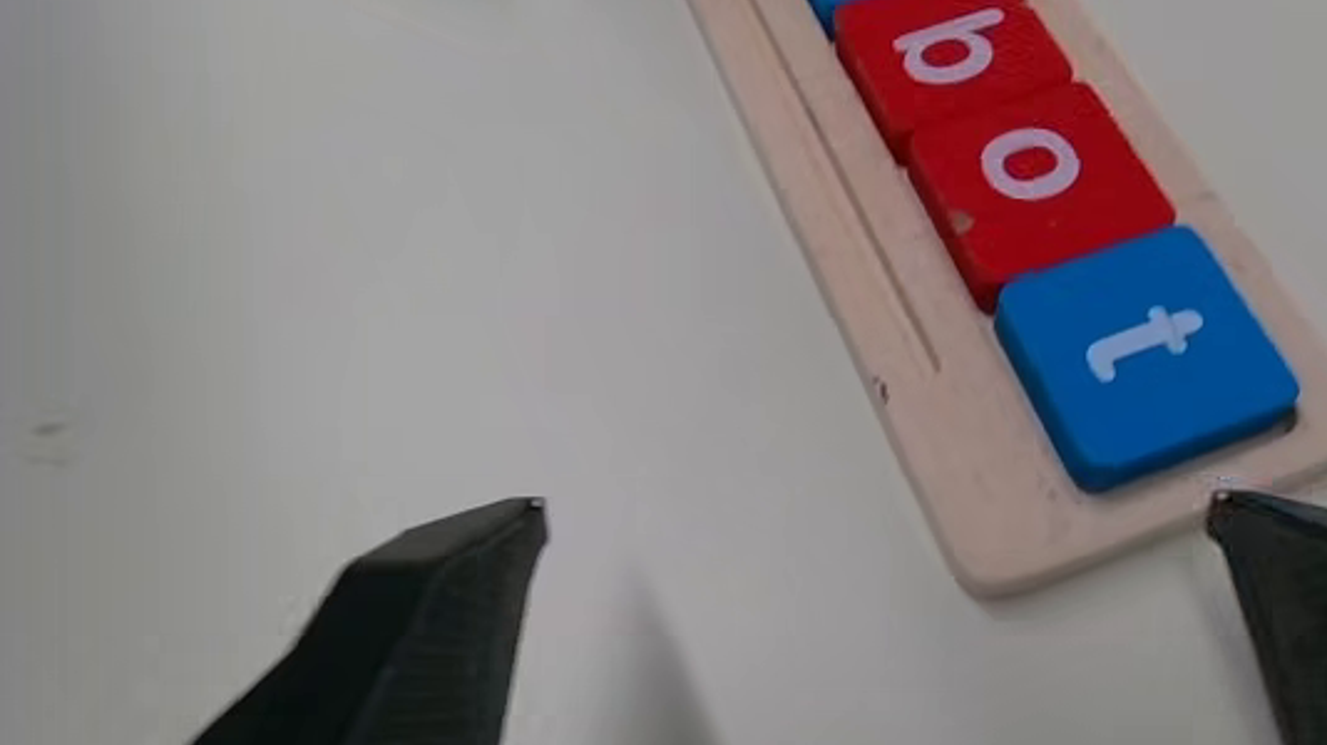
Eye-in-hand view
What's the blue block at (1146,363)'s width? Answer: Approx. 3.1 cm.
